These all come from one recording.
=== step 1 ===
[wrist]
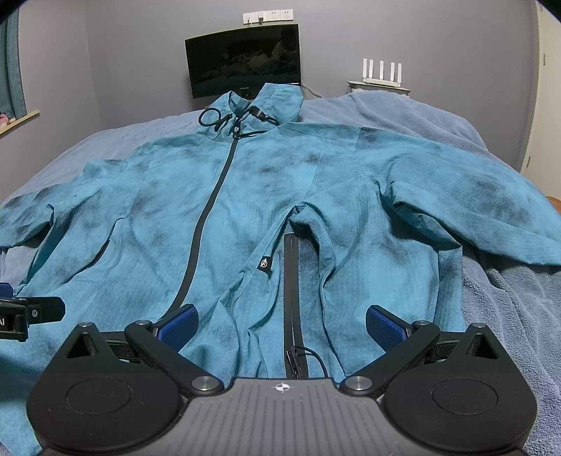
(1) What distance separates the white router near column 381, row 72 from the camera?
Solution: Approximately 1.47 metres.
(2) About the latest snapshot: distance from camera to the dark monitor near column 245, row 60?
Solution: Approximately 1.43 metres.
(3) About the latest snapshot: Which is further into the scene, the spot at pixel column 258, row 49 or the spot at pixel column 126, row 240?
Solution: The spot at pixel column 258, row 49.
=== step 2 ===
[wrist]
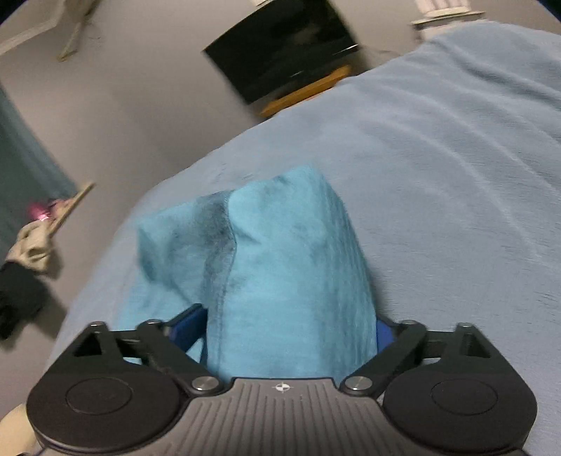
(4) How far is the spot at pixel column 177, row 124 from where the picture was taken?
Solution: Approximately 1.77 metres.
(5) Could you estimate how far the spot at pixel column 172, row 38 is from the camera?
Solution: Approximately 1.21 metres.
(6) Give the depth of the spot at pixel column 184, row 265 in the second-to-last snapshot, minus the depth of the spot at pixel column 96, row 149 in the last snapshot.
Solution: -1.28 metres.
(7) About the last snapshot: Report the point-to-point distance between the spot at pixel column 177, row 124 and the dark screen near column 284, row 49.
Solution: Approximately 1.09 metres.
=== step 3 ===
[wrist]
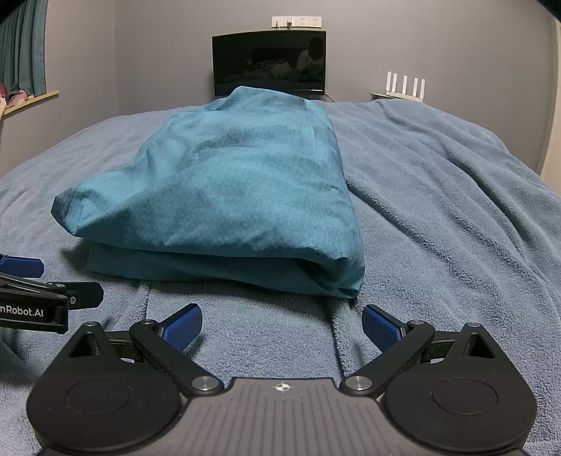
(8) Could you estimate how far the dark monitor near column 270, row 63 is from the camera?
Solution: Approximately 1.36 metres.
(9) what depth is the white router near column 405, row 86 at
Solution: Approximately 1.35 metres.
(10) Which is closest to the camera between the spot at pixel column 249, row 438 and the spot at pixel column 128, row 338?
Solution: The spot at pixel column 249, row 438.
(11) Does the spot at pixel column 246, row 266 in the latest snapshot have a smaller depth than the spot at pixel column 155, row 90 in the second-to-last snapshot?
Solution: Yes.
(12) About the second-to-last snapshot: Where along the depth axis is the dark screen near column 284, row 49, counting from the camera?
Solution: Approximately 1.07 metres.
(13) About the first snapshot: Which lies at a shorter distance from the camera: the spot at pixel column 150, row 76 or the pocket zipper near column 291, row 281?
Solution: The pocket zipper near column 291, row 281.
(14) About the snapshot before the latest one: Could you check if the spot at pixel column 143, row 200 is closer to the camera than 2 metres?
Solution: Yes.
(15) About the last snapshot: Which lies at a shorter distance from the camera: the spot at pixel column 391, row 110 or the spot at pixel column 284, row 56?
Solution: The spot at pixel column 391, row 110.
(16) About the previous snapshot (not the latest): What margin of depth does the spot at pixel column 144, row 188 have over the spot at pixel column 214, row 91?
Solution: Approximately 0.45 metres.
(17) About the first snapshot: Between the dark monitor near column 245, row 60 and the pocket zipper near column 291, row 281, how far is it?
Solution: Approximately 1.74 metres.
